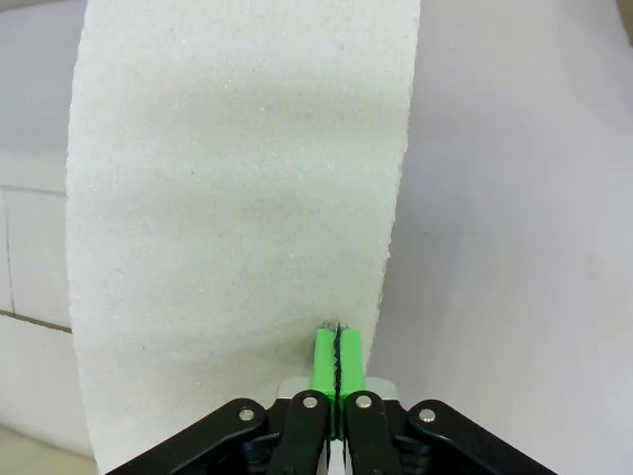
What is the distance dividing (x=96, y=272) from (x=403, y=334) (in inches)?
7.14

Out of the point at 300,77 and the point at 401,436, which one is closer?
the point at 401,436

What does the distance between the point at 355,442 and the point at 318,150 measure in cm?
8.4

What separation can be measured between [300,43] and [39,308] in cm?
25.1

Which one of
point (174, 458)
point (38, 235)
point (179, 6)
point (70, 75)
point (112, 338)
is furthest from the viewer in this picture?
point (38, 235)

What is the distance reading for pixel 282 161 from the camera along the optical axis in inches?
4.87

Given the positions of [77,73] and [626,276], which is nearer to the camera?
[77,73]

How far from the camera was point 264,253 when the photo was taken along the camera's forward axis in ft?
0.426

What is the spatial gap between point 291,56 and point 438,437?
0.112 metres

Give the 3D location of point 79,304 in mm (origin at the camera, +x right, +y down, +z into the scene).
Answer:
(-83, 23, 125)

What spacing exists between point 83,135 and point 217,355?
8.7 cm

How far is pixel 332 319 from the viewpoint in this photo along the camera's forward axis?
138mm

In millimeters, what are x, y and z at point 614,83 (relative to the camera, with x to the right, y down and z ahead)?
(201, -105, 209)

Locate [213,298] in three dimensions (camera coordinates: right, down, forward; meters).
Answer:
(-0.034, 0.020, 0.131)

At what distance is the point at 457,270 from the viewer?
235 millimetres

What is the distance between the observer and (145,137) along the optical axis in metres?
0.116

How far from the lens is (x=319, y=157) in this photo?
12.5 cm

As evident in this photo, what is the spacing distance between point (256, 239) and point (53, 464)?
29.4 centimetres

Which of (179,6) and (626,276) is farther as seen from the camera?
(626,276)

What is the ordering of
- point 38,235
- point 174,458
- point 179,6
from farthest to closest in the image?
point 38,235 → point 179,6 → point 174,458

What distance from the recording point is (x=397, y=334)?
243mm

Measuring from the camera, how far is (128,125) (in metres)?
0.114

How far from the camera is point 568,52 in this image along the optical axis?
206 millimetres
